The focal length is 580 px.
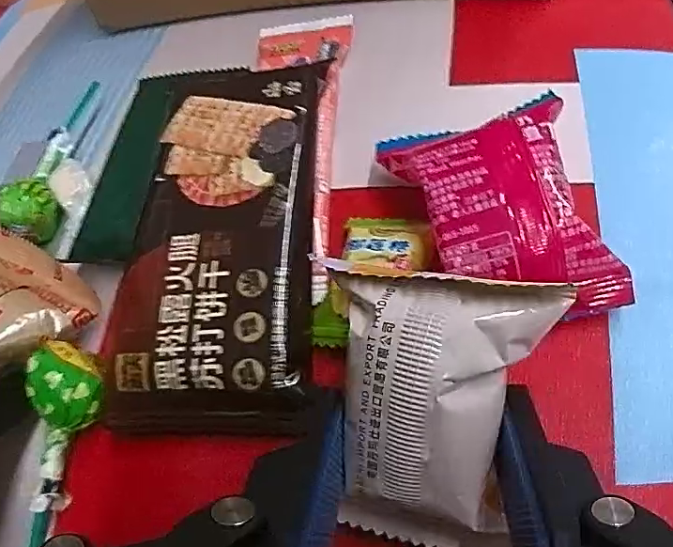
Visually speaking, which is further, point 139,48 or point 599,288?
point 139,48

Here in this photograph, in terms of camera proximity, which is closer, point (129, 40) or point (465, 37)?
point (465, 37)

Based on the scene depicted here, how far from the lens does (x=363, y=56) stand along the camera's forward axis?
0.705ft

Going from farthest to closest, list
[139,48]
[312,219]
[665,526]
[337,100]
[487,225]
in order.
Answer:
[139,48] > [337,100] > [312,219] > [487,225] > [665,526]

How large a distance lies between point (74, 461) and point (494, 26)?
0.215 meters

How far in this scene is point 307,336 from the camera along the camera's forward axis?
0.144 meters

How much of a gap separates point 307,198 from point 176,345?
5.3 centimetres

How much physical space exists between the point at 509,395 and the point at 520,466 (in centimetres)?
2.2

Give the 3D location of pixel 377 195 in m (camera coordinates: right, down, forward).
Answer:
(0.013, -0.024, 0.177)

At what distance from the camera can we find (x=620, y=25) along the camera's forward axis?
195 mm

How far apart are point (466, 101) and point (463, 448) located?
130 millimetres

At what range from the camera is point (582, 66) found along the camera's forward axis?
0.187 m

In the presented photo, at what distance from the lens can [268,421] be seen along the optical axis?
0.138 metres

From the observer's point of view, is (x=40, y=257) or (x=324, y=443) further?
(x=40, y=257)

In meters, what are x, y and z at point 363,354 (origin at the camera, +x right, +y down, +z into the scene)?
(0.005, 0.015, 0.104)

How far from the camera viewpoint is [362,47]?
21.9 cm

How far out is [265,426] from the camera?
13.9 cm

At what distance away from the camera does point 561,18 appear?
0.204 m

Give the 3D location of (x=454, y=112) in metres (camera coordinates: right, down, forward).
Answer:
(0.039, -0.055, 0.188)

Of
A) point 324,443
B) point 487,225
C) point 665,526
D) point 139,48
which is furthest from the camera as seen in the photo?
point 139,48

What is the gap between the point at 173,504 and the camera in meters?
0.140

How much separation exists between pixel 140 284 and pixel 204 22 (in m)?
0.165

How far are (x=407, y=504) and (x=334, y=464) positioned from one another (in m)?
0.019
